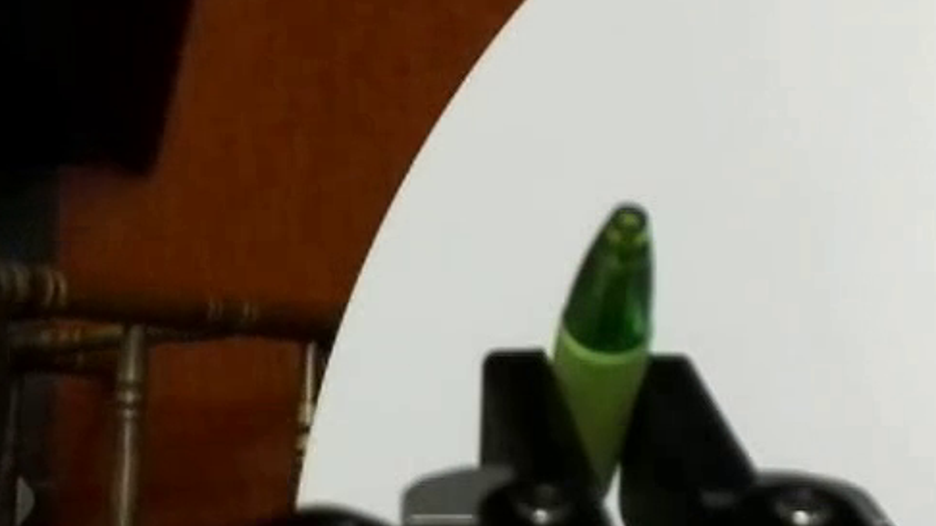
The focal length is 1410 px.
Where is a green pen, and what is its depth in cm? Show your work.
Pixel: (603, 322)
Edge pixels: (558, 331), (648, 358)
Size in pixels = sqrt((648 - 558)**2 + (358 - 331)**2) = 94 px
True size ~ 1.0 cm
Depth = focal length * true size / size in pixels = 1410 * 1.0 / 94 = 15.0 cm
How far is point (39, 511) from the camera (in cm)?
137.8
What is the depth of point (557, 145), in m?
0.469
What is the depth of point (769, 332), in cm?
41.7
